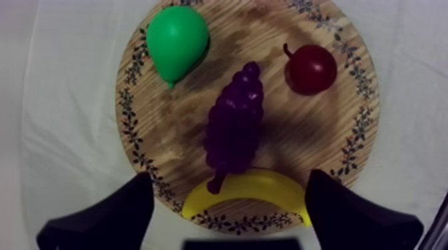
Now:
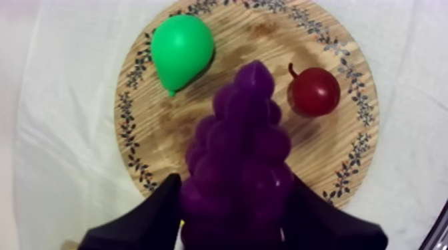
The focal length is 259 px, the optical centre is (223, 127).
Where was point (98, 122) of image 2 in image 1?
[100, 121]
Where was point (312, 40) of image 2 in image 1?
[304, 19]
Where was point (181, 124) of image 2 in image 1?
[182, 115]
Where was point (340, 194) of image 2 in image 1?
[347, 171]
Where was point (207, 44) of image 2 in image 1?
[202, 33]
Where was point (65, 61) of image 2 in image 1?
[63, 66]
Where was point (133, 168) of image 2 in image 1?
[138, 164]
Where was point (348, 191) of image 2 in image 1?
[355, 167]
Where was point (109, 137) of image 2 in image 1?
[112, 136]
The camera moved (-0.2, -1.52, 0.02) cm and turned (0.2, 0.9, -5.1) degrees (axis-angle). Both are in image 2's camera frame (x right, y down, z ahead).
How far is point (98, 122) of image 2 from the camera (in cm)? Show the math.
In image 1: (100, 121)
Lens distortion: too large to triangulate
Depth ≈ 34.3 cm
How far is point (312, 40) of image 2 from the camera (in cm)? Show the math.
In image 1: (304, 19)
Lens distortion: too large to triangulate
Depth ≈ 26.4 cm
